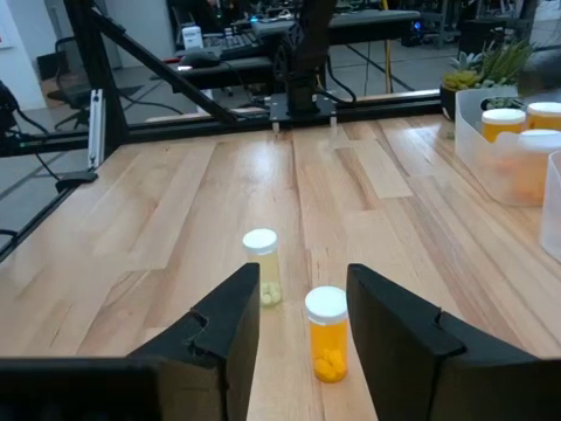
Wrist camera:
Q1. what correction lines the end effector up with the small medicine bottle at (x=325, y=298)? horizontal and vertical
A1. right 20 mm, down 73 mm

Q2. Determine the axial distance between the fingertips and the small medicine bottle at (x=325, y=298).
A2. 97 mm

Q3. The cap at (x=538, y=140) on the left side of the tool? Reply YES or NO.
A3. NO

